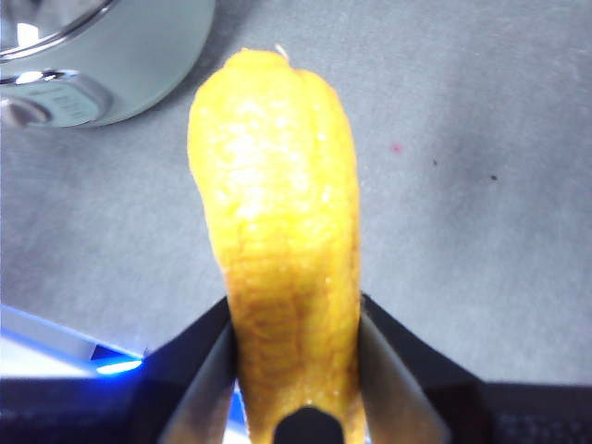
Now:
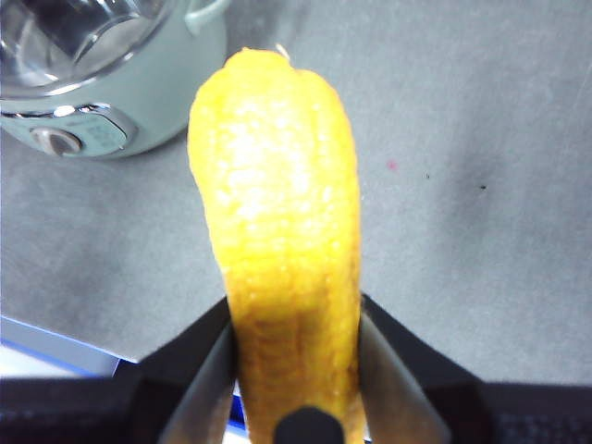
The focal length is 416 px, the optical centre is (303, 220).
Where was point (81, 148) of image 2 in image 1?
[48, 119]
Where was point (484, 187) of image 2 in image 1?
[495, 177]
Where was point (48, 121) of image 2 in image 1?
[7, 89]
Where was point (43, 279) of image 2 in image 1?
[14, 258]
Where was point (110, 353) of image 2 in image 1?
[89, 339]
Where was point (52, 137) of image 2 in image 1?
[13, 107]
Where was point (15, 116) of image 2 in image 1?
out of view
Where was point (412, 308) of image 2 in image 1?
[408, 305]
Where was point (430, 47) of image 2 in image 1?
[448, 12]
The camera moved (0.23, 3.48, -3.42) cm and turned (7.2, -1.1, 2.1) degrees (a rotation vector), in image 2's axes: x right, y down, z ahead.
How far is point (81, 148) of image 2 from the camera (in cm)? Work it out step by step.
Same point in image 1: (48, 119)
Lens distortion: small
Corrected for the turn = (48, 119) rotated by (-7.2, 1.1, -2.1) degrees = (61, 183)
Shift in y = 183 − 148 = 35 px
Pixels from centre = 183 − 220 = -37 px
Depth = (focal length × move down − pixels from centre × move ahead) ÷ shift = (416 × 3.48 − (-37) × (-3.42)) ÷ 35 = (1447.68 − 126.54) ÷ 35 = 1321.14 ÷ 35 = 37.7 cm
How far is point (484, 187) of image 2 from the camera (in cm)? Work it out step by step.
Same point in image 1: (495, 177)
Lens distortion: small
Corrected for the turn = (495, 177) rotated by (-7.2, 1.1, -2.1) degrees = (503, 222)
Shift in y = 222 − 187 = 35 px
Pixels from centre = 222 − 220 = 2 px
Depth = (focal length × move down − pixels from centre × move ahead) ÷ shift = (416 × 3.48 − 2 × (-3.42)) ÷ 35 = (1447.68 − (-6.84)) ÷ 35 = 1454.52 ÷ 35 = 41.6 cm
